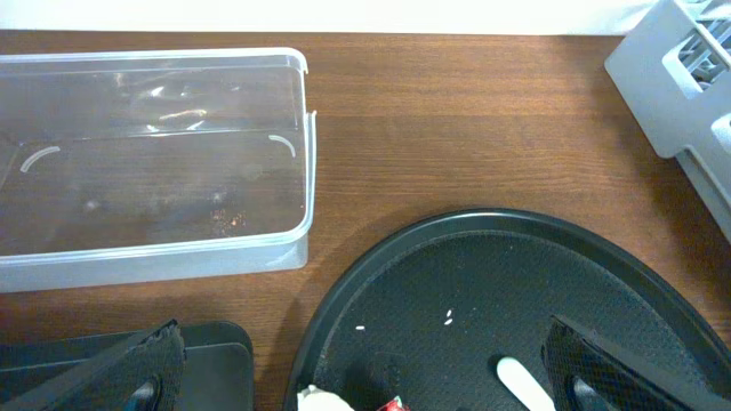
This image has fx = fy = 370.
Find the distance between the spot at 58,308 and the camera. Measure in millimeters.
311 mm
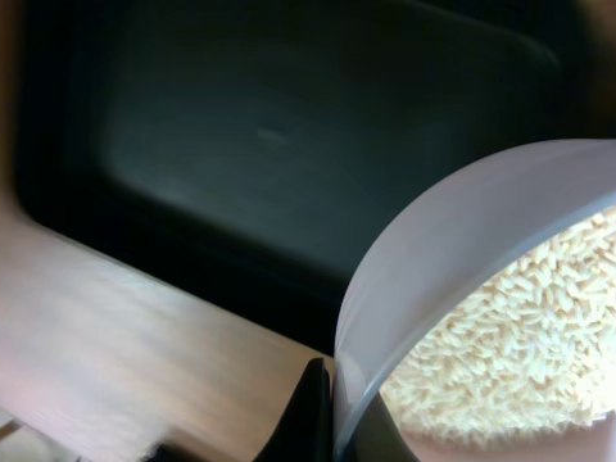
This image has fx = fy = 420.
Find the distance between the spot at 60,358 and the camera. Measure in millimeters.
338 mm
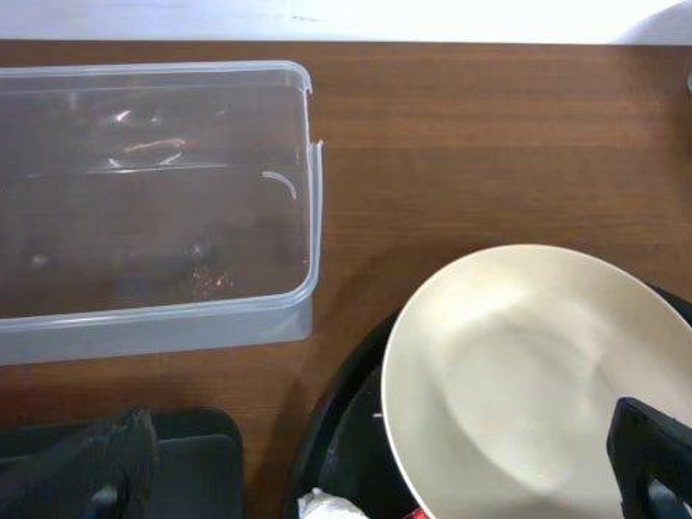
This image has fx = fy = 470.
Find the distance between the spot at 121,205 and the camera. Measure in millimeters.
400 mm
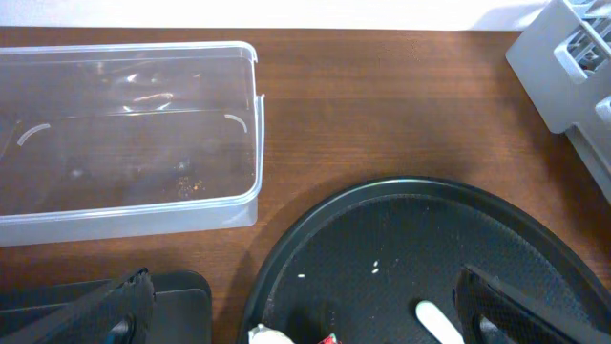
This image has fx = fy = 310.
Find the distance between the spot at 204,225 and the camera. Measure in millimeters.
309 mm
